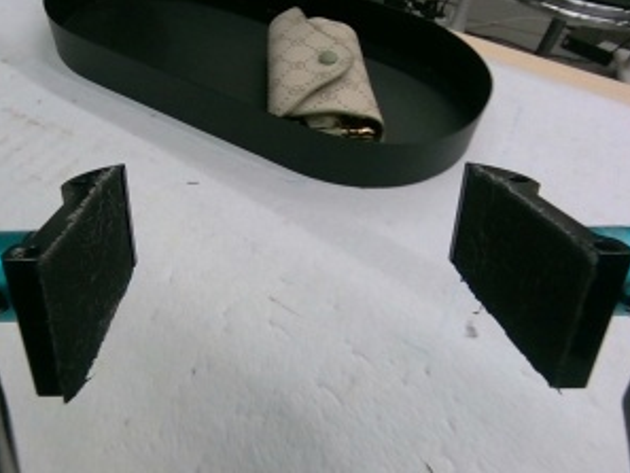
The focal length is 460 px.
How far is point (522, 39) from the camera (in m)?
1.734
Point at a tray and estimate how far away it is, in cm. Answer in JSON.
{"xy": [162, 24], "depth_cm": 34.4}
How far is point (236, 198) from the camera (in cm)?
22.9
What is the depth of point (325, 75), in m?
0.248
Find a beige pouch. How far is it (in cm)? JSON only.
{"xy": [321, 90], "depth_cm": 24.9}
